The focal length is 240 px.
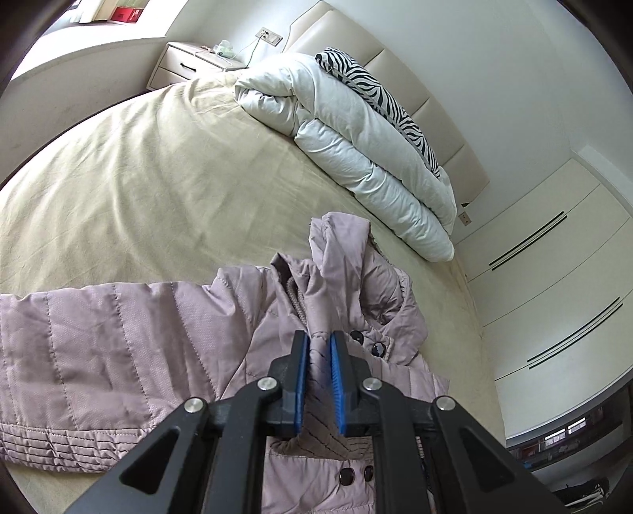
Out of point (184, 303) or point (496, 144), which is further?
point (496, 144)

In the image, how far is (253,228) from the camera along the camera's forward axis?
361 millimetres

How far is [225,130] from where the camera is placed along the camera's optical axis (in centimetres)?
44.0

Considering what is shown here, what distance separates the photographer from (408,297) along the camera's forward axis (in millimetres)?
403

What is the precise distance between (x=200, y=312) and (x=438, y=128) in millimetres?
1734

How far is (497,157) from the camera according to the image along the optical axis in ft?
4.749

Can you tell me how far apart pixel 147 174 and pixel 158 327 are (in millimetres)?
223

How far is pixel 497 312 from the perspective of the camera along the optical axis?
63.69 inches

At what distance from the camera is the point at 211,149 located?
14.87 inches

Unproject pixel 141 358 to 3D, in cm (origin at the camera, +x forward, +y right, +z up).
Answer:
(14.9, -14.1, -6.9)

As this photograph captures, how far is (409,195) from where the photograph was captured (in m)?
0.739

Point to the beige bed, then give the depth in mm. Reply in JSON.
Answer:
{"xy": [158, 178], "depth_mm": 267}

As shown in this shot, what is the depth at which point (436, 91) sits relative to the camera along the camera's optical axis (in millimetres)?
1152

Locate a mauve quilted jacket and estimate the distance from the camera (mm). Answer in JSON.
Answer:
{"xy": [119, 348], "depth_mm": 140}

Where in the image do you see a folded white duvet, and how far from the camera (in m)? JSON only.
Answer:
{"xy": [356, 138], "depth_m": 0.620}

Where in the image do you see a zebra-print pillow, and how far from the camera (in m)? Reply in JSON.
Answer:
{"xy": [380, 91], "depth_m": 0.555}

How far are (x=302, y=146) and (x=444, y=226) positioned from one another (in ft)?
1.957

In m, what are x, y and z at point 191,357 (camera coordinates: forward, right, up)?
(0.183, -0.109, -0.073)

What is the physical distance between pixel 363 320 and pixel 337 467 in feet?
0.679

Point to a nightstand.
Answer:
(186, 63)

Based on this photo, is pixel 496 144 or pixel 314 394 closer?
pixel 314 394

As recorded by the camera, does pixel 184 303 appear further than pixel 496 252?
No
